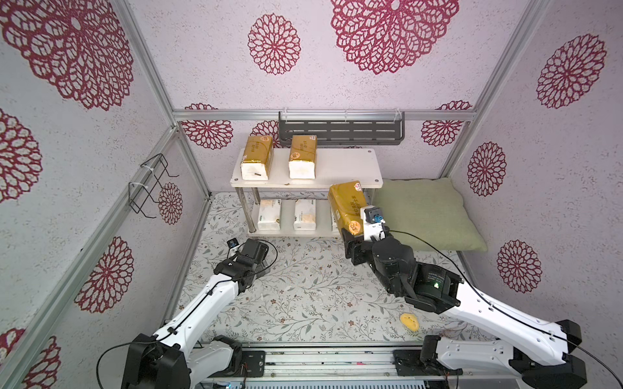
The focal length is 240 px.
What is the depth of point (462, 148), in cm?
105.4
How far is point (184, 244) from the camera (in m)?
1.097
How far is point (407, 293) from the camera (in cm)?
45.4
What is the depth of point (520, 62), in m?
0.782
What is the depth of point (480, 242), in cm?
93.9
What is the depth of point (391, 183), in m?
1.122
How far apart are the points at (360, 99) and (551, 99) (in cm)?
55.7
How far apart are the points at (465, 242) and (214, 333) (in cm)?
97.7
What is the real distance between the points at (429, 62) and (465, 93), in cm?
20.9
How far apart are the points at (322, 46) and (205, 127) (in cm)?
55.7
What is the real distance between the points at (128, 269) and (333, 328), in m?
0.683
